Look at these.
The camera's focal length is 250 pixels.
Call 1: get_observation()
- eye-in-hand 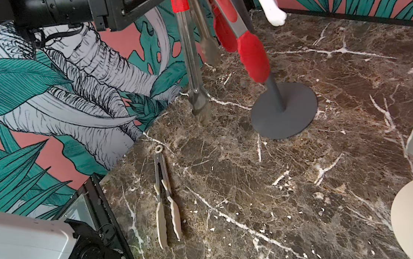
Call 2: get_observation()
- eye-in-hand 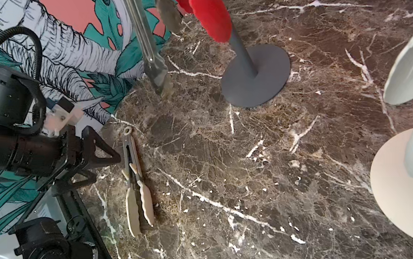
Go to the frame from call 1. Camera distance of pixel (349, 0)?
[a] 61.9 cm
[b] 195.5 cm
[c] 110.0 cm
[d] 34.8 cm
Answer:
a
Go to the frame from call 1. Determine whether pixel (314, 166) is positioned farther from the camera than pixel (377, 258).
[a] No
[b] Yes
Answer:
b
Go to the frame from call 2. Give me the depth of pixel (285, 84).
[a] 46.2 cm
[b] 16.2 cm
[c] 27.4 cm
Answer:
a
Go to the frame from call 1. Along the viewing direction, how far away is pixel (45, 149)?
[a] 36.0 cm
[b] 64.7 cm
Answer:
b
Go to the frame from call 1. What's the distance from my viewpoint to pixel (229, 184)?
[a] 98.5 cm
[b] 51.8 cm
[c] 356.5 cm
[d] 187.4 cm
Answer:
b
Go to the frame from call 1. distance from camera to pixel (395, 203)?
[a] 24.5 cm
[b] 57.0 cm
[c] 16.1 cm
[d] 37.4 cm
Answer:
d
